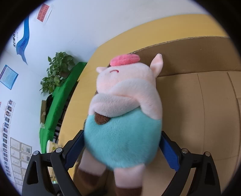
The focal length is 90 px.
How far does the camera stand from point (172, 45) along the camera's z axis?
113 mm

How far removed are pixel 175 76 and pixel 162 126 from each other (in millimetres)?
107

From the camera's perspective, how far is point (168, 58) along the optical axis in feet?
0.463

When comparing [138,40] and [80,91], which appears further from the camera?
[80,91]

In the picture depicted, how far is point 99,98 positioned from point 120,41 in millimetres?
506

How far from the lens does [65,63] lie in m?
0.776

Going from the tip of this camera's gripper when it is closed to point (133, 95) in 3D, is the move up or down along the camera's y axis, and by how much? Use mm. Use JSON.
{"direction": "up", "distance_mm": 44}

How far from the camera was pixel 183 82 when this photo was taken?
0.486 feet

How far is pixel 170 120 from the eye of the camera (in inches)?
5.50

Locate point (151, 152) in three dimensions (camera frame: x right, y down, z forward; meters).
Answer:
(0.029, 0.045, 0.075)

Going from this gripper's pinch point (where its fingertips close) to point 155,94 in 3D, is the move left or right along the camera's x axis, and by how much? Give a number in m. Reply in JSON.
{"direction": "right", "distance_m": 0.033}

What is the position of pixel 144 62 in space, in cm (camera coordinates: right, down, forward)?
(4.7, -8.3, 16.7)

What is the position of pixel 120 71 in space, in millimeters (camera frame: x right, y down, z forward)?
(0, -40, 109)

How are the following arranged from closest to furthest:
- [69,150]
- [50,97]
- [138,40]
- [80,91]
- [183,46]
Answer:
[69,150], [183,46], [138,40], [80,91], [50,97]

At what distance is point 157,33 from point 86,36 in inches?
25.07

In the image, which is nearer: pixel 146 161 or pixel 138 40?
pixel 146 161

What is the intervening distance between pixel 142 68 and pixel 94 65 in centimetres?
47.5

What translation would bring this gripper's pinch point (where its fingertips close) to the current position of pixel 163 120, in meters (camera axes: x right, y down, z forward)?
(0.074, -0.008, 0.018)

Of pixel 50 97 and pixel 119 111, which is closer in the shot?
pixel 119 111

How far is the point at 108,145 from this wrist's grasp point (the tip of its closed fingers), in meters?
0.054

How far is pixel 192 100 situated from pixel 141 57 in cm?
12.3

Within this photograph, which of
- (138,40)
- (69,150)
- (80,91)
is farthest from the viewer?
(80,91)

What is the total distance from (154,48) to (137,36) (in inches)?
13.35

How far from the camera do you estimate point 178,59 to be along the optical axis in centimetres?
13.2

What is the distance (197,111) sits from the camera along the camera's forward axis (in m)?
0.114

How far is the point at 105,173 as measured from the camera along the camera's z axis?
6.28 inches

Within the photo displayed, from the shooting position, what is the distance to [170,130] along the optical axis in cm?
13.3
